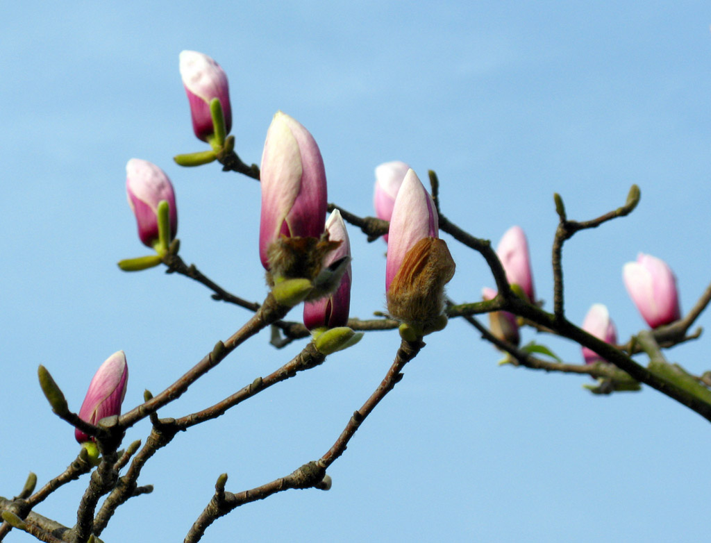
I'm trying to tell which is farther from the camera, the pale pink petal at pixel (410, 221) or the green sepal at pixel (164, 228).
the green sepal
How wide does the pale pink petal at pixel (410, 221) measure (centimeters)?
2.0 centimeters
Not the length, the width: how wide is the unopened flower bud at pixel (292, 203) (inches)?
1.0 inches
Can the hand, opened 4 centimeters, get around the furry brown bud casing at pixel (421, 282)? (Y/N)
Y
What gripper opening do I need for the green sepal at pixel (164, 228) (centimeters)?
0.6 centimeters
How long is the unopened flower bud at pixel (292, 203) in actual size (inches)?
2.5 inches
